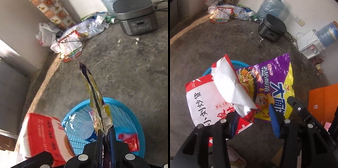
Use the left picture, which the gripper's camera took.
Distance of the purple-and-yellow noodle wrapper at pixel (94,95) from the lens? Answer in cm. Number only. 14.3
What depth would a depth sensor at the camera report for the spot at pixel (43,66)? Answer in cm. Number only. 118.0
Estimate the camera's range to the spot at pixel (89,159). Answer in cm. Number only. 7.4
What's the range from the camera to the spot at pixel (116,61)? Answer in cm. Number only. 65.6
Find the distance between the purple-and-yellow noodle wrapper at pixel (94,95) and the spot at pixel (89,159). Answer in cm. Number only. 8.0
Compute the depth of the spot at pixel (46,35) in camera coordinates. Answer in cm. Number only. 109.5
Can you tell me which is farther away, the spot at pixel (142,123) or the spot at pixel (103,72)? spot at pixel (103,72)
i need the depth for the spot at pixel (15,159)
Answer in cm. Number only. 77.2
